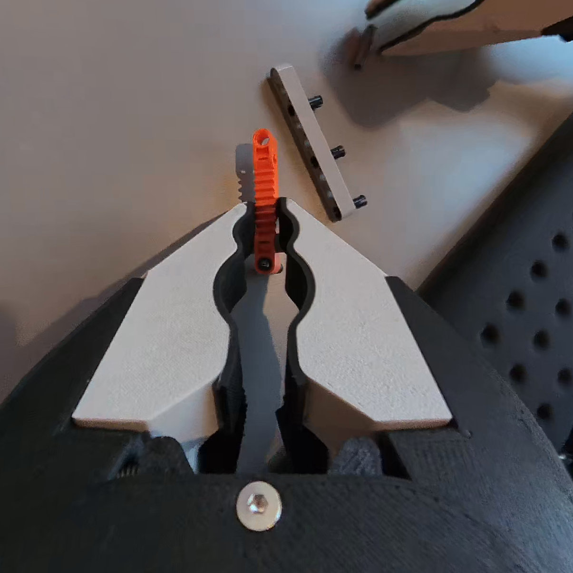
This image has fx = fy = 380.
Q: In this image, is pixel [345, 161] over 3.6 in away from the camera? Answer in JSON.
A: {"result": true}
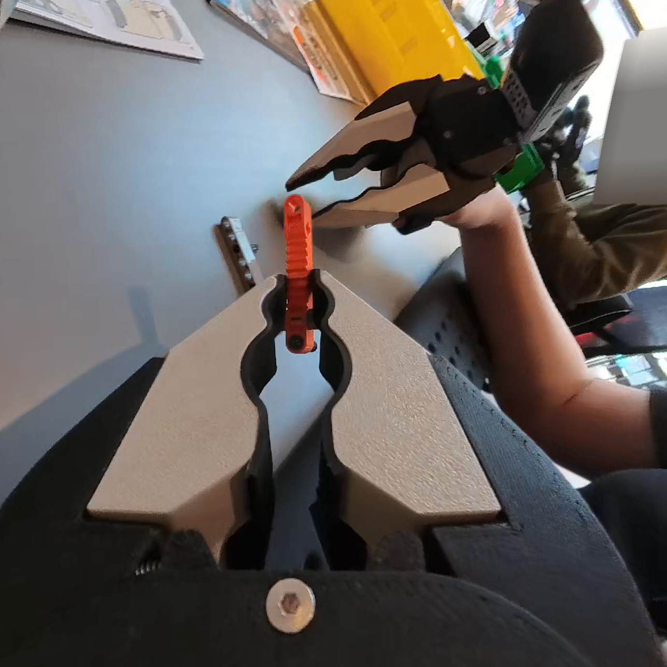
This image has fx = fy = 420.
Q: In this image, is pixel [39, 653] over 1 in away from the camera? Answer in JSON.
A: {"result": true}
